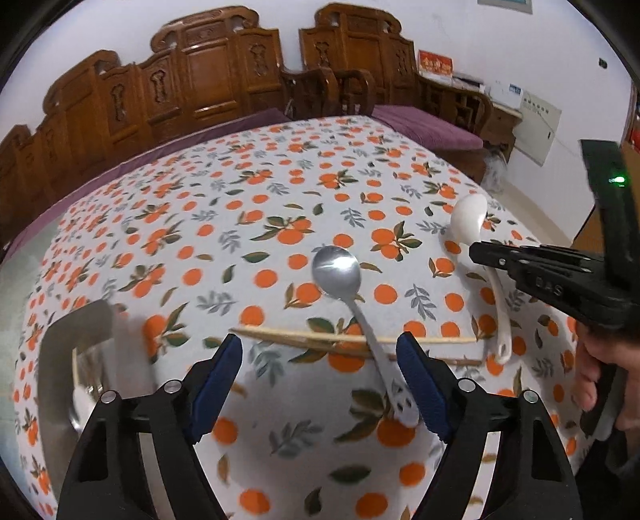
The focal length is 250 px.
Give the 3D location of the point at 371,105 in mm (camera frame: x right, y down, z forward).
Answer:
(159, -516, 619)

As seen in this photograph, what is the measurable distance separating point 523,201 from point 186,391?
1.89 m

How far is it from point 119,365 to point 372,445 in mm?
221

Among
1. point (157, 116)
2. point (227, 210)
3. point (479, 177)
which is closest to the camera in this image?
point (227, 210)

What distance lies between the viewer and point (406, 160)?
387 millimetres

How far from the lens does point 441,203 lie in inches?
11.89

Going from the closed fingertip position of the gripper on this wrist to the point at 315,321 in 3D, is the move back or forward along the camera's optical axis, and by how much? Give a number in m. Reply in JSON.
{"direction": "forward", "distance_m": 0.064}

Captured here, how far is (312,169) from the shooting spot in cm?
35.4

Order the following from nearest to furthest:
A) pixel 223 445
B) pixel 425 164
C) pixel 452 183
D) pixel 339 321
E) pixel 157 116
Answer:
pixel 223 445 < pixel 339 321 < pixel 452 183 < pixel 425 164 < pixel 157 116

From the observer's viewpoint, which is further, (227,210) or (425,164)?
(425,164)

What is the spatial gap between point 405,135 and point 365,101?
204 mm

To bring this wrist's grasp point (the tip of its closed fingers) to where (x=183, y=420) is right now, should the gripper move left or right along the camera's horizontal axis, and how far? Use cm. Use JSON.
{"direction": "left", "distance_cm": 4.4}

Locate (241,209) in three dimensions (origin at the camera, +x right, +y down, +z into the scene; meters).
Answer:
(-0.098, -0.080, 0.292)

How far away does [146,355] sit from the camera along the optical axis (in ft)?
0.54

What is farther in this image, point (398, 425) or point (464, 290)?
point (464, 290)

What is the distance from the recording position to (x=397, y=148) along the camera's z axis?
0.42 metres

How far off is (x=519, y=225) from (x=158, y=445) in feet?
1.46

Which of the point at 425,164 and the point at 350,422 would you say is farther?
the point at 425,164

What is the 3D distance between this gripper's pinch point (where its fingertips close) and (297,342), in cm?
5.9

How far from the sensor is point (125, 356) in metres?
0.16

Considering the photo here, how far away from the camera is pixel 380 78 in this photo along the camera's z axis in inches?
40.07

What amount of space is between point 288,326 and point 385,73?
1465 mm

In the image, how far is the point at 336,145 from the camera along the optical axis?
418mm

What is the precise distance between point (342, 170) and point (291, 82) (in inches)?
31.97

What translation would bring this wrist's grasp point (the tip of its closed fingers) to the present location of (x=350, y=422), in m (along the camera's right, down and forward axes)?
(0.021, 0.067, 0.014)

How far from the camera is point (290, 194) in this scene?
0.31 m

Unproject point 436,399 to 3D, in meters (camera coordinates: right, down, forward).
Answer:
(0.042, 0.046, 0.072)
